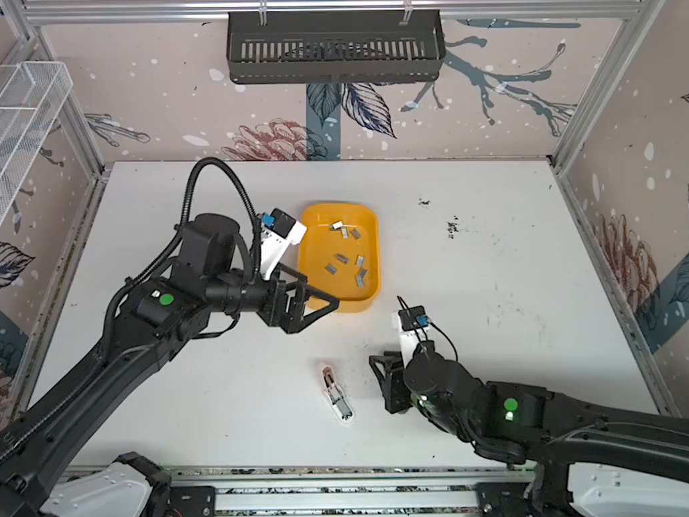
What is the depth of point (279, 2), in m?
0.96
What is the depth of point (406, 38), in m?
0.96
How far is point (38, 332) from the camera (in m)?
1.00
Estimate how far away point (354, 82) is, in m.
1.11
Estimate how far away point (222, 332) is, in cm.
64.6
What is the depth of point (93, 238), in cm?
111.3
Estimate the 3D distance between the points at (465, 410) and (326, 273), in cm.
48.8
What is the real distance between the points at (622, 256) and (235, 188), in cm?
86.6
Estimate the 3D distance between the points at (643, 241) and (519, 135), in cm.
37.6
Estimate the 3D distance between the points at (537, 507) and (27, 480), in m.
0.64
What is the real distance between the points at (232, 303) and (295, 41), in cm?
56.2
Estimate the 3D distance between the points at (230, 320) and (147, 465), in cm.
23.6
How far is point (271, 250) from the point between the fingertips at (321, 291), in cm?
11.4
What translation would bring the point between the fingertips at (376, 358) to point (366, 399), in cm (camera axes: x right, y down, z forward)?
-0.7, 9.5, 6.7
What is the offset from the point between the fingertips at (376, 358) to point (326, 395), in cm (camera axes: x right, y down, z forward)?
-7.8, 8.2, 5.4
